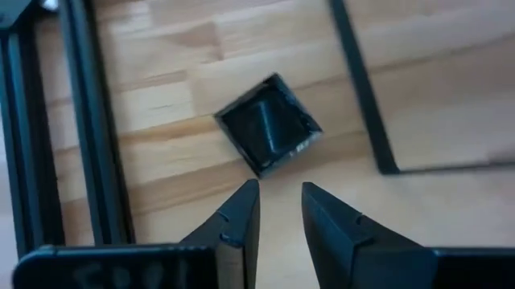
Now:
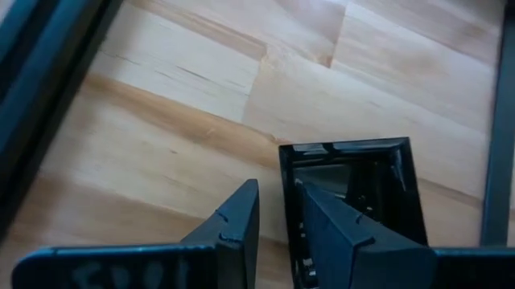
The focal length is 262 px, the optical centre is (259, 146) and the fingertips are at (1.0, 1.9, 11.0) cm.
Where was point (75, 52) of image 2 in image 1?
[107, 130]
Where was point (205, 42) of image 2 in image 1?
[156, 89]
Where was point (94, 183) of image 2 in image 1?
[150, 179]
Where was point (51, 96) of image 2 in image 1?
[111, 154]
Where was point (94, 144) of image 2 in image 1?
[140, 164]
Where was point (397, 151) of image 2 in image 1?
[275, 82]
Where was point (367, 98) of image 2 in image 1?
[251, 62]
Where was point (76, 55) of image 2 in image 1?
[109, 131]
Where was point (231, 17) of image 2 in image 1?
[160, 68]
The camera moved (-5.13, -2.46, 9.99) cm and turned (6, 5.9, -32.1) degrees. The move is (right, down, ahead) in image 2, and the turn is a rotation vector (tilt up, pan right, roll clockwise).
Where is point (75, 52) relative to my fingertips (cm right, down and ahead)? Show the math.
Match in image 1: (107, 130)
Lens distortion: small
Corrected for the turn = (107, 130) rotated by (-6, -5.9, 32.1) degrees = (100, 66)
Shift in x = 100 − 75 = 25 px
Pixels from centre = 100 − 259 = -159 px
Depth = (focal length × move right − pixels from centre × move ahead) / shift = (262 × (-5.13) − (-159) × 9.99) / 25 = (-1344.06 − (-1588.41)) / 25 = 244.35 / 25 = 9.8 cm
Right of the camera ≈ -7.1 cm
Down from the camera ≈ -3.6 cm
Offset = (right, down, depth) − fingertips = (-7.1, -3.6, 9.8) − (1.0, 1.9, 11.0) = (-8.1, -5.5, -1.2) cm
Between the fingers? no
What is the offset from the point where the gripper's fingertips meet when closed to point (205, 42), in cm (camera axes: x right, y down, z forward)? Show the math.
Match in image 1: (156, 89)
Lens distortion: small
Corrected for the turn = (156, 89) rotated by (-6, -5.9, 32.1) degrees = (168, 61)
Shift in x = 168 − 205 = -37 px
Pixels from centre = 168 − 259 = -91 px
Depth = (focal length × move right − pixels from centre × move ahead) / shift = (262 × (-5.13) − (-91) × 9.99) / (-37) = (-1344.06 − (-909.09)) / (-37) = -434.97 / (-37) = 11.8 cm
Right of the camera = (x − centre x) × depth / focal length = (205 − 259) × 11.8 / 262 = -2.4 cm
Down from the camera = (y − centre y) × depth / focal length = (42 − 146) × 11.8 / 262 = -4.7 cm
Offset = (right, down, depth) − fingertips = (-2.4, -4.7, 11.8) − (1.0, 1.9, 11.0) = (-3.4, -6.6, 0.8) cm
Between the fingers? no
